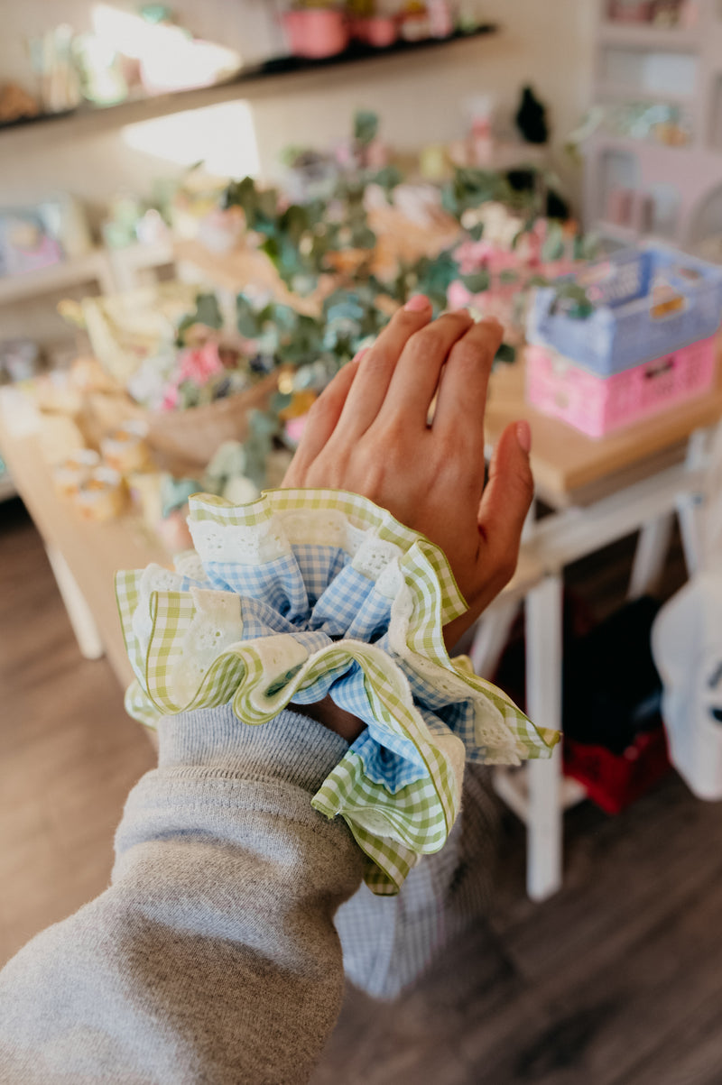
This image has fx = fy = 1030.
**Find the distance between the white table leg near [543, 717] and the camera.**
That's 1.70 m.

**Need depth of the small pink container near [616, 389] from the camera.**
About 1.45 m from the camera.

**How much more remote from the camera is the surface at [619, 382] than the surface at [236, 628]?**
The gap is 0.55 m.

